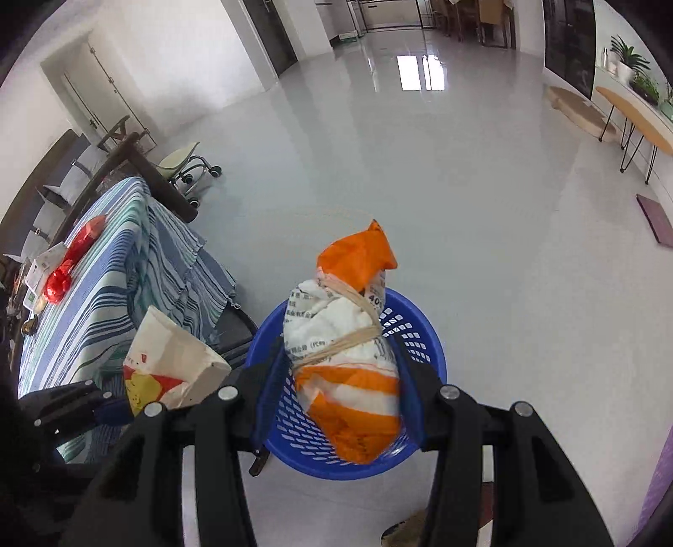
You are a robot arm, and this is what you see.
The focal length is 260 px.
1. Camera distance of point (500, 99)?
95 cm
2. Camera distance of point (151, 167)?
74 cm
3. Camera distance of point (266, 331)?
34 cm
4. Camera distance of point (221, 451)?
5 cm
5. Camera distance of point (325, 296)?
11 cm
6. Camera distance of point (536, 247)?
54 cm
